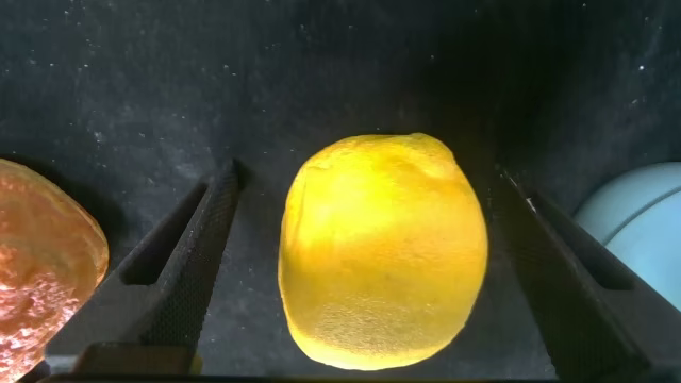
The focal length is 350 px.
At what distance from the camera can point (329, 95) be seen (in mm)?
108

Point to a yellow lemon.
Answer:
(384, 250)

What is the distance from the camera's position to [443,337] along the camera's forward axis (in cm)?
9.9

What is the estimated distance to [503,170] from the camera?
11.6cm

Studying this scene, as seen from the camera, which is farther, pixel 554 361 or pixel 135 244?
pixel 135 244

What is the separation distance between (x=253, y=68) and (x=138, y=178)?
0.055m

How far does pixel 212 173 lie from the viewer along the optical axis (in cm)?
11.8

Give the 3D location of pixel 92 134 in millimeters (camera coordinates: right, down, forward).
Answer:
(-77, -19, 107)

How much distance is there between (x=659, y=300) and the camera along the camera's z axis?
0.073 meters

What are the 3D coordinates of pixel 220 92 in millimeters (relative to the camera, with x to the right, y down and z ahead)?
(-35, -31, 104)

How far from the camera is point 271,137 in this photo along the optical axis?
11.4 centimetres

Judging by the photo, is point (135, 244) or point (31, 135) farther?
point (135, 244)

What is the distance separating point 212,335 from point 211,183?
0.092 metres

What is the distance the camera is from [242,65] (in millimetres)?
100

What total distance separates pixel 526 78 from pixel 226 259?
0.420 ft

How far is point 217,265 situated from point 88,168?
0.054m

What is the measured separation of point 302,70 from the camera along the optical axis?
0.338ft

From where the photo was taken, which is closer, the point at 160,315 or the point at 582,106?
the point at 160,315
